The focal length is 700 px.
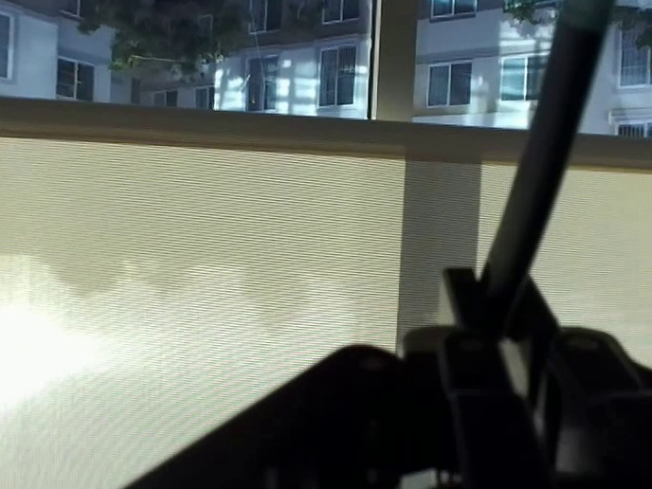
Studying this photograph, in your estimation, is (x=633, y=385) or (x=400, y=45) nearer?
(x=633, y=385)

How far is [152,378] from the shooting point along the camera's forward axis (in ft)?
2.35

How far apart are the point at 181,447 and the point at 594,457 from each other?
67.8cm

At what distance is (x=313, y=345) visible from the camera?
0.74 m

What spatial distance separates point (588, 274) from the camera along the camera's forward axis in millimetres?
735

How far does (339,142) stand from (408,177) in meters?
0.09

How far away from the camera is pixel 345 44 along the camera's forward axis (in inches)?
34.47

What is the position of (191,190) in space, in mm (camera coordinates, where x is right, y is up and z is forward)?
(-134, 54, 702)

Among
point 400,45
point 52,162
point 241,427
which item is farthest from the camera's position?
point 400,45

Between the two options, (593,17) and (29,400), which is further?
(29,400)

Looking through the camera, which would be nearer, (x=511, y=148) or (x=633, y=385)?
(x=633, y=385)

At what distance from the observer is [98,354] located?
0.71m

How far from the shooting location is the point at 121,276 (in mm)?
701

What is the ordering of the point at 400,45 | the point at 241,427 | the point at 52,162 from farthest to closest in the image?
the point at 400,45 → the point at 52,162 → the point at 241,427

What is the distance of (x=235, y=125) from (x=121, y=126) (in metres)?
0.11

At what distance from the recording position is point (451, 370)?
11.7 centimetres

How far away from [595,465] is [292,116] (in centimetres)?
61.7

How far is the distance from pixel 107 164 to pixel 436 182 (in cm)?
33.7

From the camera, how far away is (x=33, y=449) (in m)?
0.71

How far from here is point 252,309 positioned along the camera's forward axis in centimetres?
72.5

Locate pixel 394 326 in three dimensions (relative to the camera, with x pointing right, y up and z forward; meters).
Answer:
(0.074, -0.088, 0.744)

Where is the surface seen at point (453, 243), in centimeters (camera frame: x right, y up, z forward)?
(13.9, 0.2, 75.1)

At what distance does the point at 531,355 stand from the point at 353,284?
0.60 metres
